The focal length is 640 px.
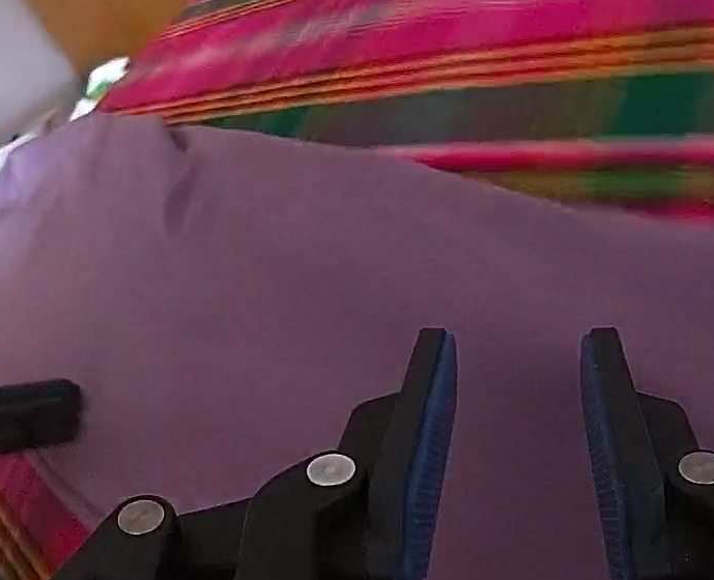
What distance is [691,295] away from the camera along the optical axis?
0.447 ft

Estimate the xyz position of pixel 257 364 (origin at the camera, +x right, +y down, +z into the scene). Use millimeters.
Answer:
(-33, 25, 208)

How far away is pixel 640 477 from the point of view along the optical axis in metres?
0.08

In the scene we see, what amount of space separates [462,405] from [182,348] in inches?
4.72

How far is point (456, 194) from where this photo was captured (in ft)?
0.64

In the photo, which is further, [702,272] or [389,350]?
[389,350]

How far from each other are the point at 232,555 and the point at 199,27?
23.08 inches

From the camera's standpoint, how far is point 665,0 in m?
0.23

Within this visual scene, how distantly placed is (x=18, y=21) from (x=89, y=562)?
199.0cm

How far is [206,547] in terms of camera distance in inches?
3.23

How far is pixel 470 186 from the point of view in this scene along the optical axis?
0.19 meters

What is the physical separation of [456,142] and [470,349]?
0.11 metres

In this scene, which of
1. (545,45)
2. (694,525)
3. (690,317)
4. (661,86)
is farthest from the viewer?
(545,45)

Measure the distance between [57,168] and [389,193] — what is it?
0.34 meters

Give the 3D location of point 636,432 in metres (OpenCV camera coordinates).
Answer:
(0.040, 0.022, 0.086)

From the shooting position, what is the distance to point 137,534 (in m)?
0.08

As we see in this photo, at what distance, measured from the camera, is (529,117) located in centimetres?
23.2

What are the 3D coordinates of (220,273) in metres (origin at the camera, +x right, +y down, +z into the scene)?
(-0.054, -0.005, 0.246)

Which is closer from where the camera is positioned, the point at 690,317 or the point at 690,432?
the point at 690,432

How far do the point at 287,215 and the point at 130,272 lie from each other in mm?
100

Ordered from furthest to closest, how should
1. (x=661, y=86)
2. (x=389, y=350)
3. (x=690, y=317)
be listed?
1. (x=661, y=86)
2. (x=389, y=350)
3. (x=690, y=317)

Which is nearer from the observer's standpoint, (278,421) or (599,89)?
(278,421)

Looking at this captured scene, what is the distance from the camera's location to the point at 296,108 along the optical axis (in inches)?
13.63
